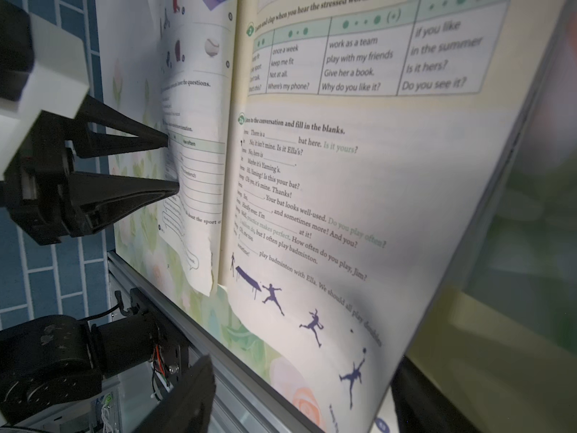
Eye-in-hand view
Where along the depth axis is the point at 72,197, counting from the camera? The camera is 17.8 centimeters from the point at 72,197.
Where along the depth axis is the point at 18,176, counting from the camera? The camera is 16.1 centimeters from the point at 18,176.
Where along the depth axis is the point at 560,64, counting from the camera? The camera is 7.1 centimeters from the point at 560,64.
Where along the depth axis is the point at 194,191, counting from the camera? The camera is 19.6 centimeters from the point at 194,191.
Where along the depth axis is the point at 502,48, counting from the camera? The camera is 7.6 centimeters from the point at 502,48.
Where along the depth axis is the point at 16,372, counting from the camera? The camera is 22.7 centimeters from the point at 16,372.
